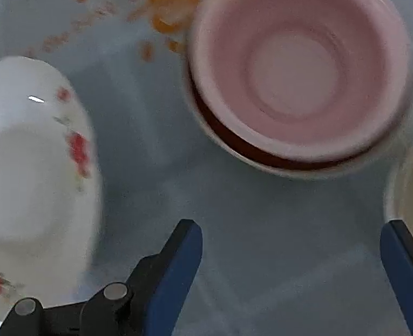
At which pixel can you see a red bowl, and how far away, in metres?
[286, 164], 0.153 metres

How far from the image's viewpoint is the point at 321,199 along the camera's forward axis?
20.6 centimetres

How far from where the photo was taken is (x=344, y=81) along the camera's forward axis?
18.9 centimetres

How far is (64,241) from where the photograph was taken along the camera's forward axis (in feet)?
0.65

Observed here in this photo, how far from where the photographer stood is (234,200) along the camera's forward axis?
21.3 cm

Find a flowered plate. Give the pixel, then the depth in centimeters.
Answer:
(13,178), 21.8 centimeters

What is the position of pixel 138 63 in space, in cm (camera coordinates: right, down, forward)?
(-5.2, -7.4, 23.3)

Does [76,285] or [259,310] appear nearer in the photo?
[76,285]

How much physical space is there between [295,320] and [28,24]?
1.062ft

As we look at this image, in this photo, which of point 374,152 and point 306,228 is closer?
point 374,152

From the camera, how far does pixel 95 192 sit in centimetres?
17.9

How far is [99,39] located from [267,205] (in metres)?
0.18

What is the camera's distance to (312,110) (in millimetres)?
199

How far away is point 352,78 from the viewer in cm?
18.3

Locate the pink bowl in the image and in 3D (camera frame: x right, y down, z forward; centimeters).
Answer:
(299, 59), at (5.9, -7.1, 20.2)

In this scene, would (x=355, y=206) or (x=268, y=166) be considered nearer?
(x=268, y=166)

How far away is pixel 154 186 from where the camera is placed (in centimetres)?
22.1

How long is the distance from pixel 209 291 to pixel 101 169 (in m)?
0.11

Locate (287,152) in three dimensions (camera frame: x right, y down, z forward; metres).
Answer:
(0.038, -0.007, 0.153)

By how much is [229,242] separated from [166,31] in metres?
0.16
